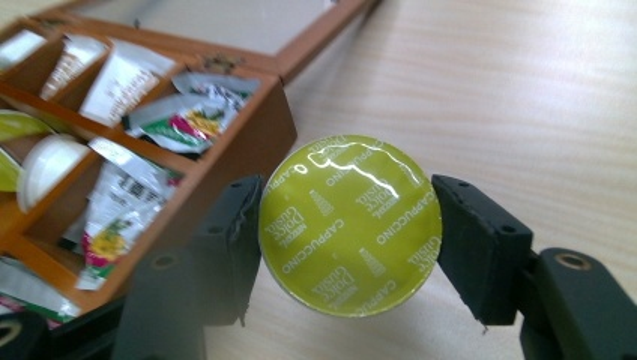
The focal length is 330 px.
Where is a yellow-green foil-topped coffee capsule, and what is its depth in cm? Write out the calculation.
Position in the image: (350, 224)
Edges: (260, 225), (440, 225)
Size in the image = 440 - 260 = 180 px
True size: about 4.6 cm
Distance from the camera = focal length * true size / size in the image = 330 * 4.6 / 180 = 8.4 cm
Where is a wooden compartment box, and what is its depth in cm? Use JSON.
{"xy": [253, 146], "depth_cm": 17.3}
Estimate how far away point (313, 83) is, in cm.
24.2
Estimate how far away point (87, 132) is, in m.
0.176
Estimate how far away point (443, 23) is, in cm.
25.6
